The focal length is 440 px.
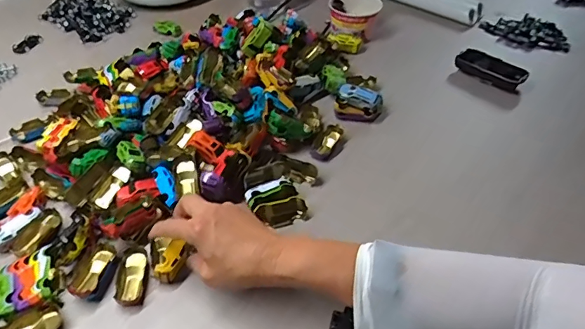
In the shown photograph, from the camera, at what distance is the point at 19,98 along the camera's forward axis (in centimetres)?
70.3

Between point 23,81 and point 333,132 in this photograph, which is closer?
point 333,132

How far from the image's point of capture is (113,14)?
88.1 cm

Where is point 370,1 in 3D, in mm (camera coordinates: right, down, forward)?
(140, -297, 816)

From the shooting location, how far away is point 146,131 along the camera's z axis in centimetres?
61.2

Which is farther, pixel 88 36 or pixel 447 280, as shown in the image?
pixel 88 36

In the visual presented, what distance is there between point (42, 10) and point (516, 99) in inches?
37.06

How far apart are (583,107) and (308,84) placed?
42.6 centimetres

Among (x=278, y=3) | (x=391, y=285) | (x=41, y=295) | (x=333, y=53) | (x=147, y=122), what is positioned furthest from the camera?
(x=278, y=3)

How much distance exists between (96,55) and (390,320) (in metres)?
0.718

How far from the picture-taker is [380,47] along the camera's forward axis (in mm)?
800

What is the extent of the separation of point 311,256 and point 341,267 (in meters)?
0.029

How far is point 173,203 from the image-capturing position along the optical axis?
0.520 metres

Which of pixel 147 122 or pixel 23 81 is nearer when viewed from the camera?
pixel 147 122

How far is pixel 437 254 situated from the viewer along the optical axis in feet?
1.347

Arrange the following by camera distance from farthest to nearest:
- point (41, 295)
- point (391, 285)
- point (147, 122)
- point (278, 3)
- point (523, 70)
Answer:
1. point (278, 3)
2. point (523, 70)
3. point (147, 122)
4. point (41, 295)
5. point (391, 285)

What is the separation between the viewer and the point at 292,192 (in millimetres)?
553

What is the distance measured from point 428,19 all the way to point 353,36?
17.2cm

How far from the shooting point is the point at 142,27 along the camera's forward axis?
0.883 metres

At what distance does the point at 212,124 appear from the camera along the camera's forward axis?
562mm

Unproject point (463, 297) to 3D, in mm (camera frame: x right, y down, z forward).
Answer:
(142, 111, 381)

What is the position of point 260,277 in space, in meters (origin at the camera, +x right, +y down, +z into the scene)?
(-0.030, 0.104, 0.404)

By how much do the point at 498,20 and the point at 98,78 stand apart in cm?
71.6
